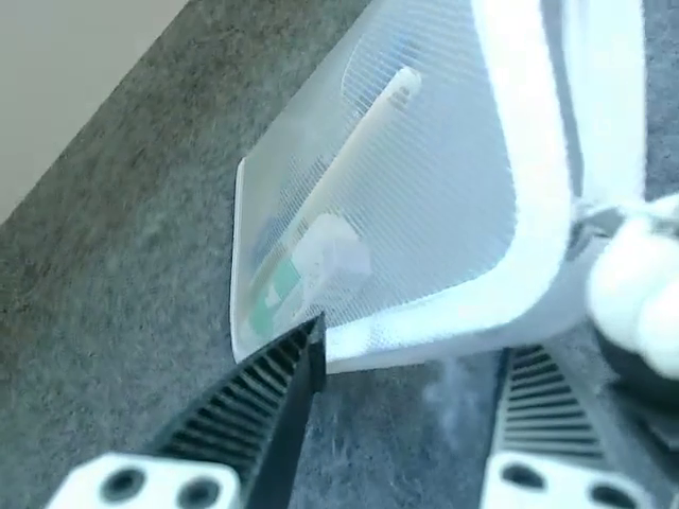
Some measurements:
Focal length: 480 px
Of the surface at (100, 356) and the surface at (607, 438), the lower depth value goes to the surface at (607, 438).
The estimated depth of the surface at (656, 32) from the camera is 24.7cm.
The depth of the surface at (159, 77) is 35.4cm.
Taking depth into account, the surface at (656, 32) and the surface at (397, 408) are 23.4cm apart.
